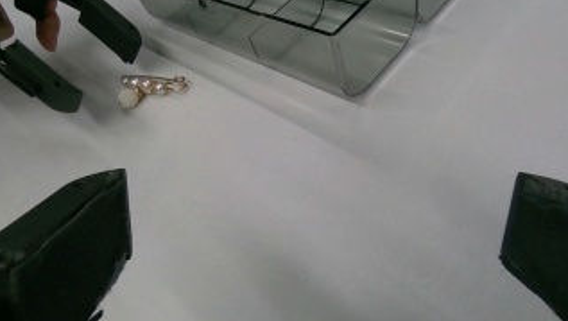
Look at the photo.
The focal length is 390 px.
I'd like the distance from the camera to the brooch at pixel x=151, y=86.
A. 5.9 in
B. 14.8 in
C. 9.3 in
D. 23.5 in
C.

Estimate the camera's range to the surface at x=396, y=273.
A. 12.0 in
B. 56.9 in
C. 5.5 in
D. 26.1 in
C.

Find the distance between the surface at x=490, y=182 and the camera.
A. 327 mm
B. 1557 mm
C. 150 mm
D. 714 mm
C.

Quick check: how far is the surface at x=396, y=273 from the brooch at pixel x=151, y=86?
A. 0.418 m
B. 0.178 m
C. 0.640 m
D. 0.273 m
B.

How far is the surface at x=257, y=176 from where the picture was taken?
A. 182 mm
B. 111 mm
A.

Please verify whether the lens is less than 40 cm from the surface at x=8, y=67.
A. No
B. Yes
B.

